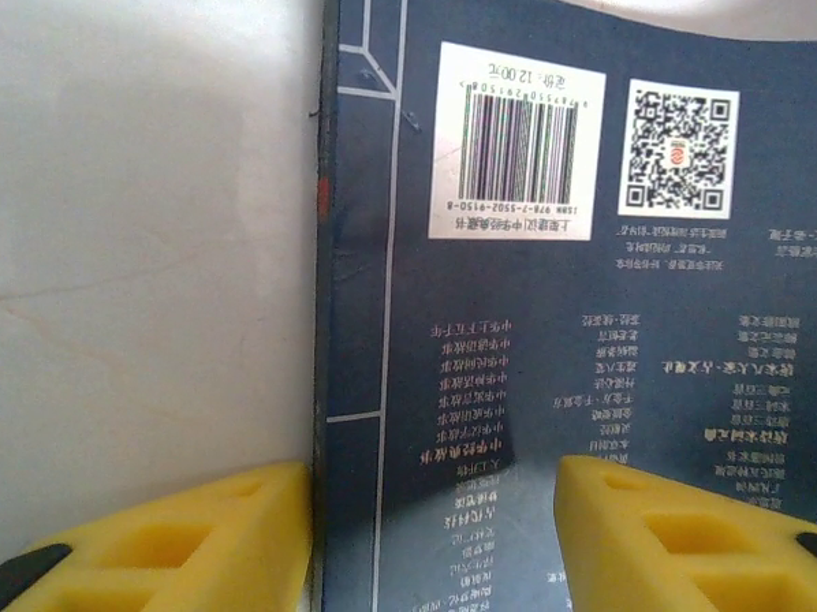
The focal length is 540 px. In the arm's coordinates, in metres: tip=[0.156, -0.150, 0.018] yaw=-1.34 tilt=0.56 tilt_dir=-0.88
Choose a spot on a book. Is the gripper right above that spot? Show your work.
Book: pixel (590, 223)
Going straight down, the gripper lands at: (431, 483)
Offset right in the picture ≈ 0.030 m
Offset up in the picture ≈ 0.043 m
Picture right, in the arm's axes = (cos(yaw), sin(yaw)) = (cos(-1.34), sin(-1.34)) = (0.229, -0.973)
Picture up, in the arm's axes = (-sin(yaw), cos(yaw)) = (0.973, 0.229)
Move = offset right × picture right + offset up × picture up = 0.030 × (0.229, -0.973) + 0.043 × (0.973, 0.229) = (0.049, -0.019) m
Goal = tip + move = (0.156, -0.150) + (0.049, -0.019) = (0.205, -0.169) m
Distance to move = √(0.049² + (-0.019)²) = 0.053 m
Lined up (within 0.02 m)? 0.053 ≥ 0.02, so no
